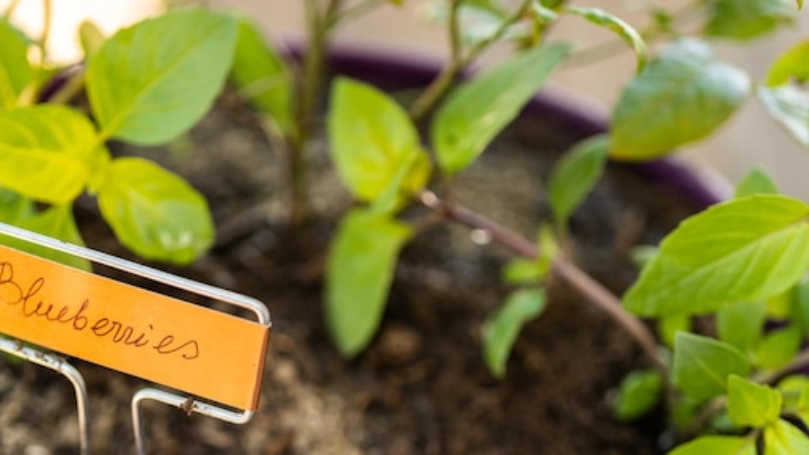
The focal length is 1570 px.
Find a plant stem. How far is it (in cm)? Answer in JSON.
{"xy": [558, 270], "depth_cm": 54.6}
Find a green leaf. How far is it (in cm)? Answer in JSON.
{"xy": [32, 149], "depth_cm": 46.7}
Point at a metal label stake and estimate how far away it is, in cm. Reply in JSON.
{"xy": [120, 334], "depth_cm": 44.6}
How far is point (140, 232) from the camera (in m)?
0.486
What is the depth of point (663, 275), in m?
0.462
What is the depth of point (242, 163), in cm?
68.7
